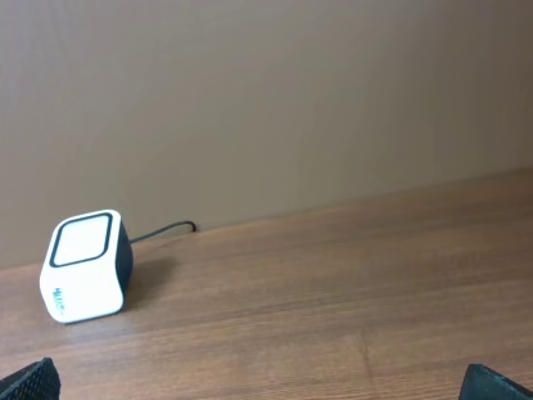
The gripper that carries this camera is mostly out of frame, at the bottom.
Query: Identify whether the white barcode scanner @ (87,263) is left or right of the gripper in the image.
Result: left
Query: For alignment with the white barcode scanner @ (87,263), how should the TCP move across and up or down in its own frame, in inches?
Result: left by 7.7, down by 6.1
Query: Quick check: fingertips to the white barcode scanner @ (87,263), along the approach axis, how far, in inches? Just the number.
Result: 13.2
